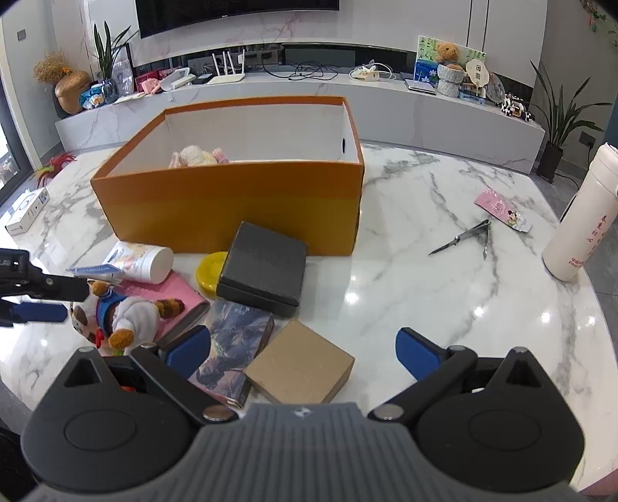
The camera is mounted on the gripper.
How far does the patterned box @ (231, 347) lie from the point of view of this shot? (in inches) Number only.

8.9

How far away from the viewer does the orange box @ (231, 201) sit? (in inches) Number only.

10.6

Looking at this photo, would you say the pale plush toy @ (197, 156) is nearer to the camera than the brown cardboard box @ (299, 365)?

no

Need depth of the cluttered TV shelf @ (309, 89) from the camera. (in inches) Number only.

49.3

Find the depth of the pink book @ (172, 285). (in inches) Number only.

10.8

